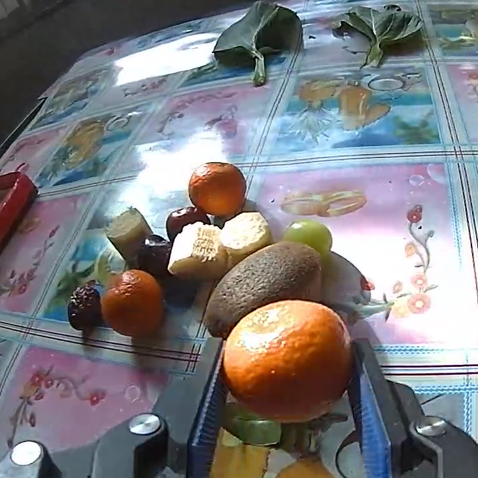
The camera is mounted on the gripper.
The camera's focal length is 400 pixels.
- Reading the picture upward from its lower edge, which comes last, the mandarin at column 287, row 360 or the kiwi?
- the kiwi
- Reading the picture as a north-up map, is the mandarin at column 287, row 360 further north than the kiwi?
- no
